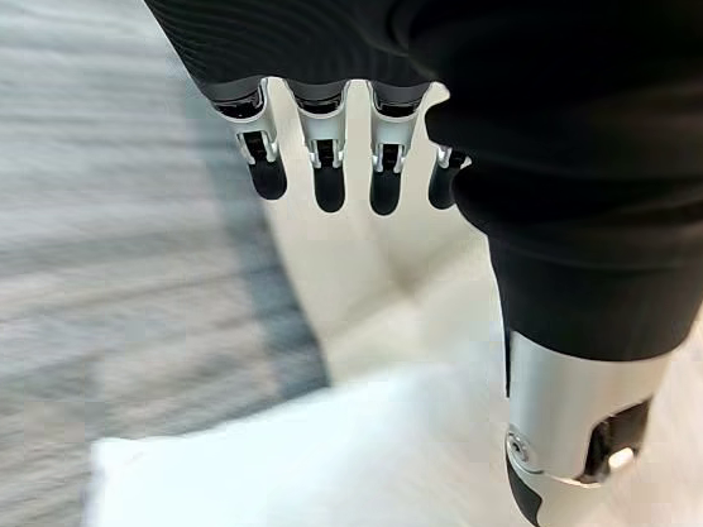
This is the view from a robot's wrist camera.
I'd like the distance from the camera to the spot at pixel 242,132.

~0.148m

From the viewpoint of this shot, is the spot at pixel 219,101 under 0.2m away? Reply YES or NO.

YES

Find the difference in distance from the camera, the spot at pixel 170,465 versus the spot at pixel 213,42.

~0.212m

